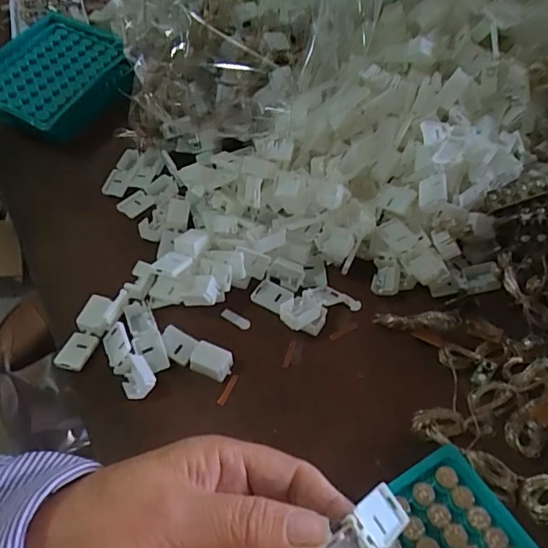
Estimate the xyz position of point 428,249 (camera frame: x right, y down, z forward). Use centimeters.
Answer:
(11.5, -1.8, 36.4)

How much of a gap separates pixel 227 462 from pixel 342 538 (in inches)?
2.35

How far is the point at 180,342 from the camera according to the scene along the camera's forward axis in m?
0.335

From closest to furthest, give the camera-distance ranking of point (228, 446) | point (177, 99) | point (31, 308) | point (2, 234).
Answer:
1. point (228, 446)
2. point (177, 99)
3. point (31, 308)
4. point (2, 234)

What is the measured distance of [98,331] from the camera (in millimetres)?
342

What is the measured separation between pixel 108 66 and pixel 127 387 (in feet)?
1.132

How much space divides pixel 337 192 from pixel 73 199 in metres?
0.341

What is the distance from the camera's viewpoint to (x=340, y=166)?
371 mm

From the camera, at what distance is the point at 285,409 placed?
0.315 m

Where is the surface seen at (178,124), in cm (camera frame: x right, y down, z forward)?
(-8.5, -13.3, 43.3)

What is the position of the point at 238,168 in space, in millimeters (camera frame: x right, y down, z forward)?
(-28, -84, 387)

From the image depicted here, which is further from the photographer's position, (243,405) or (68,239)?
(68,239)

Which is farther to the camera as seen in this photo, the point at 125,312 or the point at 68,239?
the point at 68,239

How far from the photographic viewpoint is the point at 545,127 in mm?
410

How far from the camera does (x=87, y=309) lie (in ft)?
1.139

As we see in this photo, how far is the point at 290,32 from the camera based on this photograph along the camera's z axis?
0.485 m

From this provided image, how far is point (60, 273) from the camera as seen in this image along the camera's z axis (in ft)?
2.169

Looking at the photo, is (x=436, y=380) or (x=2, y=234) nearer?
(x=436, y=380)

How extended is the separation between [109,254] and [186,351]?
347mm

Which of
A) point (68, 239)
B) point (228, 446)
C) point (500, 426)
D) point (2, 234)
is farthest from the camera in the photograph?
point (2, 234)

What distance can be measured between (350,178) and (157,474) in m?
0.254

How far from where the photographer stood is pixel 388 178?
383 millimetres

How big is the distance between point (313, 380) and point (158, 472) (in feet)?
0.454
